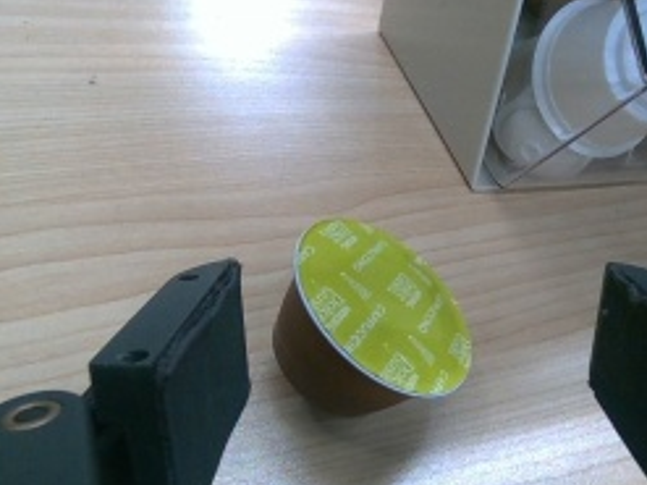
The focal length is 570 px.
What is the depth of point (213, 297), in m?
0.09
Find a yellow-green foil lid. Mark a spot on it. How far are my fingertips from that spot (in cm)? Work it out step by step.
Where the fingertips would meet: at (410, 284), depth ≈ 10.8 cm
Yellow-green foil lid: at (375, 294), depth ≈ 13.9 cm
Forward = object depth - fingertip depth = 13.9 - 10.8 = 3.1 cm
Right of the fingertips ≈ -0.7 cm
Down from the fingertips ≈ 0.1 cm
Distance = sqrt(forward^2 + right^2 + down^2) = sqrt(3.1^2 + (-0.7)^2 + 0.1^2) = 3.2 cm
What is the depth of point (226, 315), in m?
0.10
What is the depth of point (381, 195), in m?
0.22
